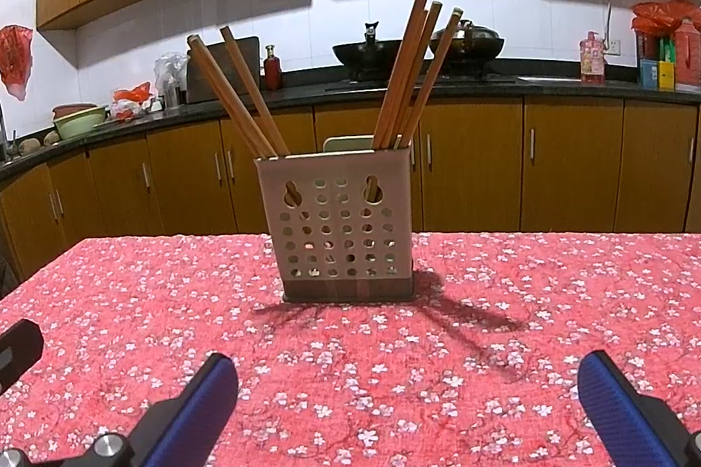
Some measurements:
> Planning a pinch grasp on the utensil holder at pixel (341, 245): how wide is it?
The utensil holder at pixel (341, 245): about 12.8cm.
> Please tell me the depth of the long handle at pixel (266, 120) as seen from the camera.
Its depth is about 30.8cm.
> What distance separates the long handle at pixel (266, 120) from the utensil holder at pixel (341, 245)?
About 12.7cm.
